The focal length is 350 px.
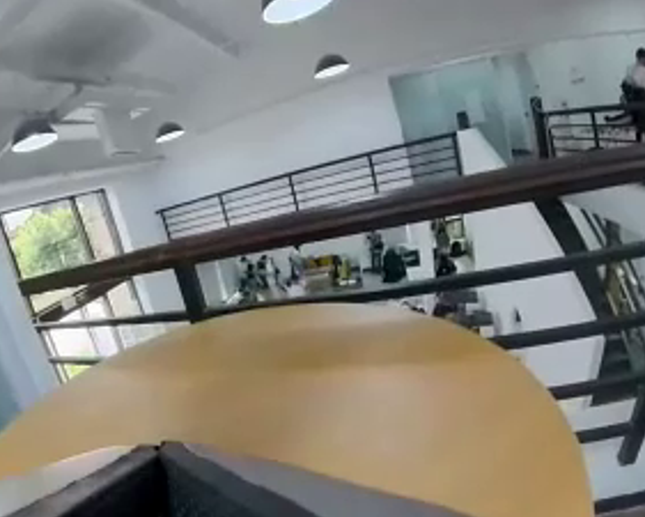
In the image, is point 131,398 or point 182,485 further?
point 131,398

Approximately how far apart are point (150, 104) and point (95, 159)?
1.45 m

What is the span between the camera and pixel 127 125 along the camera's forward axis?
4.25 m

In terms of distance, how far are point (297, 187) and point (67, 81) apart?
432.4 centimetres

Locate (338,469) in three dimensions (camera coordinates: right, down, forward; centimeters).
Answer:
(3.7, 26.6, 42.7)

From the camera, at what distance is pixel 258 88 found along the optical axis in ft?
19.90

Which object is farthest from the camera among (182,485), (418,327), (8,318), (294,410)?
(8,318)

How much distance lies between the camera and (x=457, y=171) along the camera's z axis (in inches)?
258.68

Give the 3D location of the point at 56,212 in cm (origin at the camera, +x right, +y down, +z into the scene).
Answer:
(-429.4, -84.0, 457.2)

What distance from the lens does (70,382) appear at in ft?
2.26

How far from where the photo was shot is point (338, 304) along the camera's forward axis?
0.94 meters

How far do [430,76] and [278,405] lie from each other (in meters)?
6.87

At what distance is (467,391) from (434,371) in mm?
73

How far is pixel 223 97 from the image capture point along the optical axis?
19.913 feet

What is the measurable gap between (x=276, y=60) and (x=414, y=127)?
2.68m

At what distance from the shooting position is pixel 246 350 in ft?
2.54

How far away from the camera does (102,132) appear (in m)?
3.76

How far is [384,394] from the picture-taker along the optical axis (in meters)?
0.57

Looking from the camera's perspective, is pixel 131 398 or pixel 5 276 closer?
pixel 131 398

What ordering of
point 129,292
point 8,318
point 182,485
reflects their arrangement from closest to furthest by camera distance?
point 182,485
point 8,318
point 129,292

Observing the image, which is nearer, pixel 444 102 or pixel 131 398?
pixel 131 398

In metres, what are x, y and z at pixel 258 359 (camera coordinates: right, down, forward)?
(-0.127, 0.216, 0.726)

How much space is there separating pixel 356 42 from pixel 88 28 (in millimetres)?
4414
